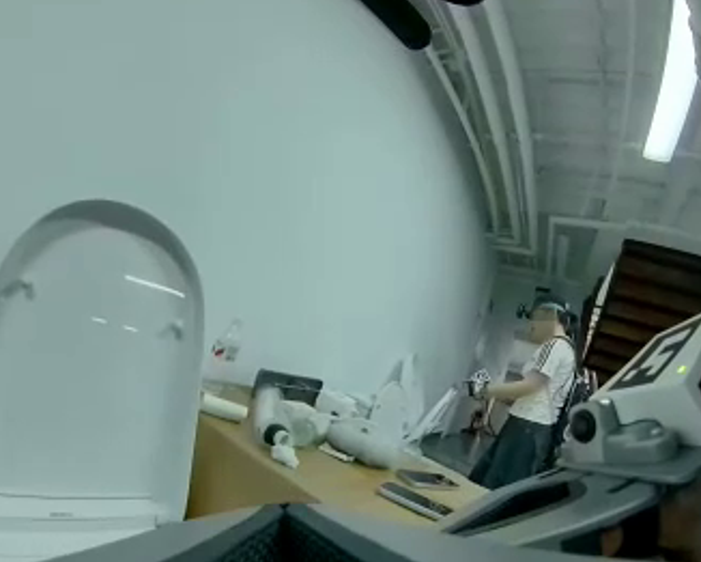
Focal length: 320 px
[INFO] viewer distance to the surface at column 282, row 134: 99 centimeters.
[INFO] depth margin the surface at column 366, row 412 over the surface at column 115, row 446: 77 centimeters.
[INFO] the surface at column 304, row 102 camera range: 105 centimeters.
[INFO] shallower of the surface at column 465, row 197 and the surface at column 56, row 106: The surface at column 56, row 106.
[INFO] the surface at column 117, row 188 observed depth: 60 centimeters.
